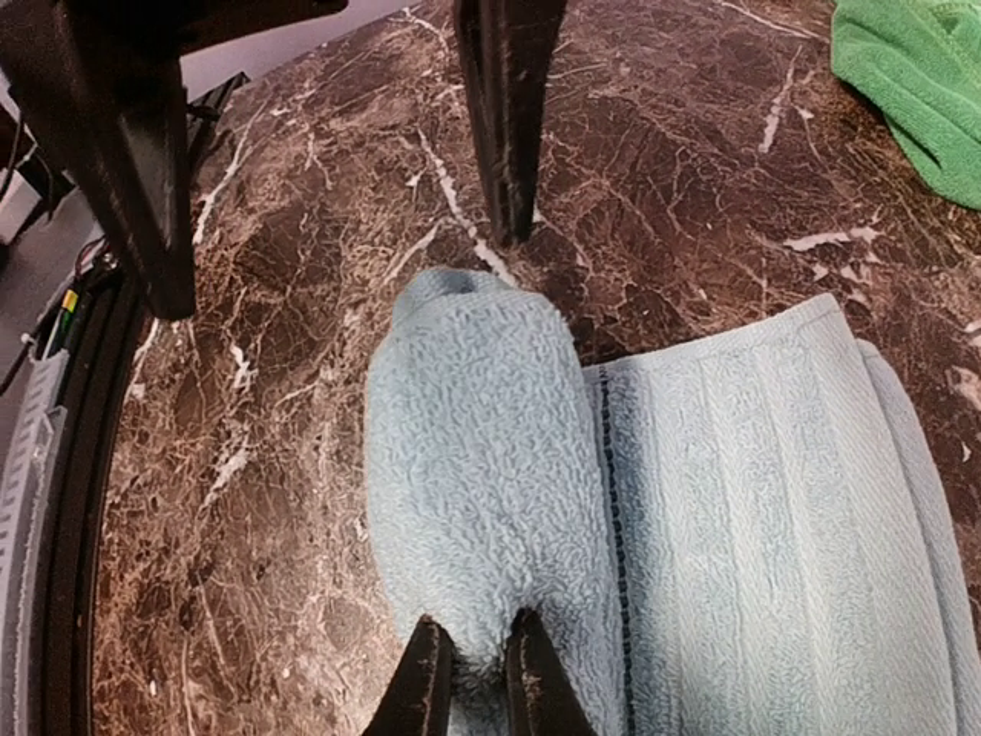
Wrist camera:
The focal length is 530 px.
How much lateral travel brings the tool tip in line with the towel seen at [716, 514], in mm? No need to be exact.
right: 59
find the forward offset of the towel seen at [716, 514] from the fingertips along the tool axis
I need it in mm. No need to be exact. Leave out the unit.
29
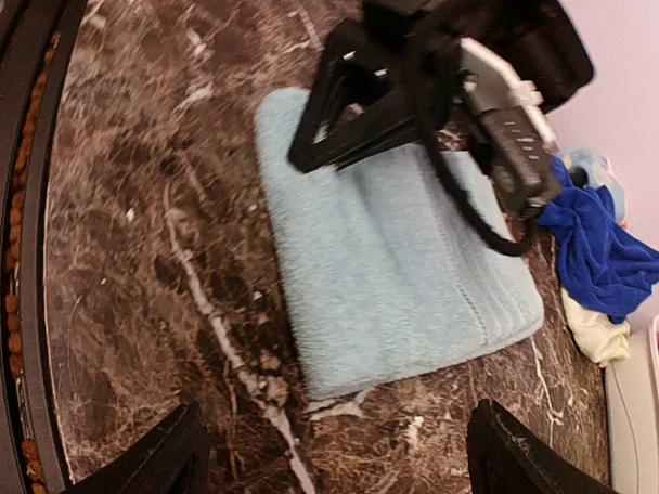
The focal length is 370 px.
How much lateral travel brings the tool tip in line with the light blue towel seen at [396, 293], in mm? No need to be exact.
right: 30
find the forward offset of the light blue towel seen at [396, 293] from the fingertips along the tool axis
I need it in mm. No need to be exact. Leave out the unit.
95
